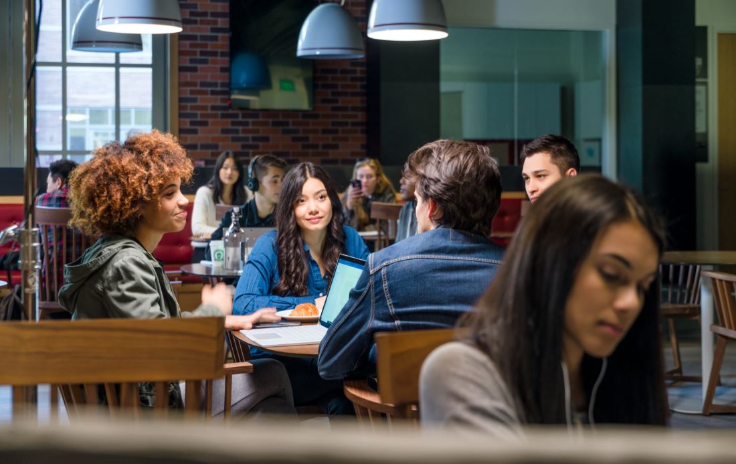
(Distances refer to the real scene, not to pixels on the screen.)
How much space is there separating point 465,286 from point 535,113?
20.7ft

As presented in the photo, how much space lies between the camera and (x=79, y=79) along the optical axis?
26.3ft

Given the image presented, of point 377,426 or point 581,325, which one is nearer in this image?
point 581,325

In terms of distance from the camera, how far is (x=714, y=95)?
8.04 meters

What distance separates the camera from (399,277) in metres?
1.97

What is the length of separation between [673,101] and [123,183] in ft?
19.9

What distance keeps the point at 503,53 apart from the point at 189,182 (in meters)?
5.84

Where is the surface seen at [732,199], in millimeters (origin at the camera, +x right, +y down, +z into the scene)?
(3497, -308, 7926)

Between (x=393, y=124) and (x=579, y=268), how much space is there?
6.77 m

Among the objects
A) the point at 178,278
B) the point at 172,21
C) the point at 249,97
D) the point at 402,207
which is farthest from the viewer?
the point at 249,97

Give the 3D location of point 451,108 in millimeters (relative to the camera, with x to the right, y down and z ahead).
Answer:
(804, -1185, 7906)

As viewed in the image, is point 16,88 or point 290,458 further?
point 16,88

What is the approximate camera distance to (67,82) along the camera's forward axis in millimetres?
8062

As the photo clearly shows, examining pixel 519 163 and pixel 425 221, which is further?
pixel 519 163

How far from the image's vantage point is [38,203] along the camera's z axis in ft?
18.0

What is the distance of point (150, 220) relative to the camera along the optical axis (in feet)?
7.41

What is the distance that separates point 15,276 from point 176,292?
8.17 ft

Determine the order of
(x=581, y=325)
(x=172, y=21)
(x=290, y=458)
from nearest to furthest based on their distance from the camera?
(x=290, y=458), (x=581, y=325), (x=172, y=21)

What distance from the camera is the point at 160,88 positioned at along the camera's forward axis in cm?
812

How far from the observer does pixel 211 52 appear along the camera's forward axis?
7969 millimetres

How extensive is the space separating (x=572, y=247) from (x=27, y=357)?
95 centimetres

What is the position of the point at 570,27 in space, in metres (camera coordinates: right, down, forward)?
(1.94, -1.95, 7.91)

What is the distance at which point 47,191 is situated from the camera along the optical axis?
627 cm
